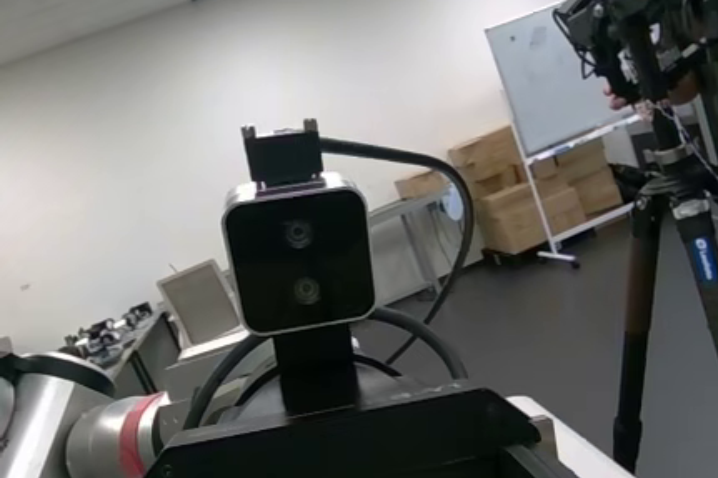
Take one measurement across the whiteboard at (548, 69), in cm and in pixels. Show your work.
True size: about 84.2 cm
Endpoints: (527, 15), (575, 136)
Size in pixels = sqrt((575 - 527)^2 + (136 - 15)^2) = 130 px
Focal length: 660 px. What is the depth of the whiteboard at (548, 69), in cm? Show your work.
Distance = focal length * true size / size in pixels = 660 * 84.2 / 130 = 427.5 cm
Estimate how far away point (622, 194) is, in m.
4.965
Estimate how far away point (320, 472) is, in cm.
16.7
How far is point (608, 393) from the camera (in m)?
2.521
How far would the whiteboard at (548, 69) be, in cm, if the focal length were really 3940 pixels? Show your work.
Distance = focal length * true size / size in pixels = 3940 * 84.2 / 130 = 2551.9 cm
